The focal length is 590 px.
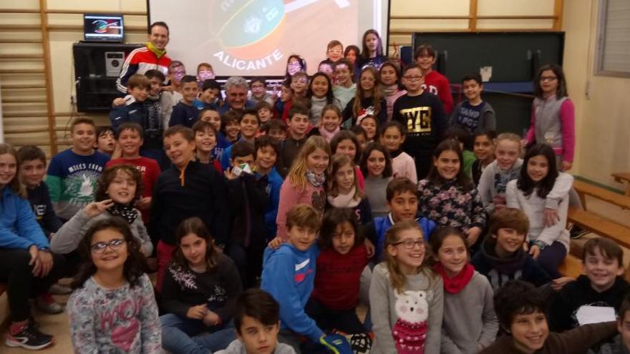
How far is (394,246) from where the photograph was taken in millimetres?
2635

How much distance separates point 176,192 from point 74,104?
156 inches

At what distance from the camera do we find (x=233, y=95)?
4.77m

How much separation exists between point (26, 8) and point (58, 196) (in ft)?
12.5

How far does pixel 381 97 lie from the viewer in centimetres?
463

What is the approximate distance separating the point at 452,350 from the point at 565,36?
19.1ft

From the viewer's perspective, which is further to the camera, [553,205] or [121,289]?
[553,205]

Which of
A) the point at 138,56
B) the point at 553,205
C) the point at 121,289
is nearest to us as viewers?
the point at 121,289

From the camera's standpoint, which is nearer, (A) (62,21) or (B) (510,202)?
(B) (510,202)

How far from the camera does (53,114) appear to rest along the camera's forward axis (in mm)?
6609

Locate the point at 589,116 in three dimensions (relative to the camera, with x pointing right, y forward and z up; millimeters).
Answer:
(3181, 6793, 697)

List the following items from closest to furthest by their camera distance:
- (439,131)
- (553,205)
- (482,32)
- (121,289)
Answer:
(121,289) < (553,205) < (439,131) < (482,32)

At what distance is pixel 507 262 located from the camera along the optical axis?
2.85m

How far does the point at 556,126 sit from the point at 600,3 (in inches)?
120

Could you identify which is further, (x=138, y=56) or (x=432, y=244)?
(x=138, y=56)

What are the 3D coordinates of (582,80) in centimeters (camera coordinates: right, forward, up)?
(315, 692, 114)

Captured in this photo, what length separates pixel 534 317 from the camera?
7.45 ft

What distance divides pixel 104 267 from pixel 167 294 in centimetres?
66

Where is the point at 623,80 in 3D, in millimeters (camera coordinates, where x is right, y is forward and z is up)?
(3250, 6184, 1019)

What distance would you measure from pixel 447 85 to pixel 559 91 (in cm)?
99

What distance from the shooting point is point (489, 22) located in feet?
24.4

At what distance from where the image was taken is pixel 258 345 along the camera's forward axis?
2.16 m

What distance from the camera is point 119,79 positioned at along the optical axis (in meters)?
5.69
